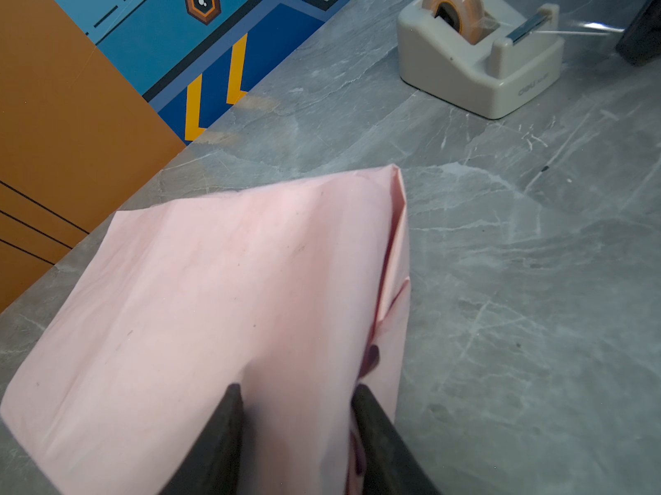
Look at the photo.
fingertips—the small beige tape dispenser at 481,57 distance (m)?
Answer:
0.232 meters.
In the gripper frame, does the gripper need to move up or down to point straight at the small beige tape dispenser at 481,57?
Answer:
Up.
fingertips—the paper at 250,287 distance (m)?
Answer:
0.045 meters.
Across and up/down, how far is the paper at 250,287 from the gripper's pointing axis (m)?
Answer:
Left: 0.019 meters, then up: 0.020 meters.
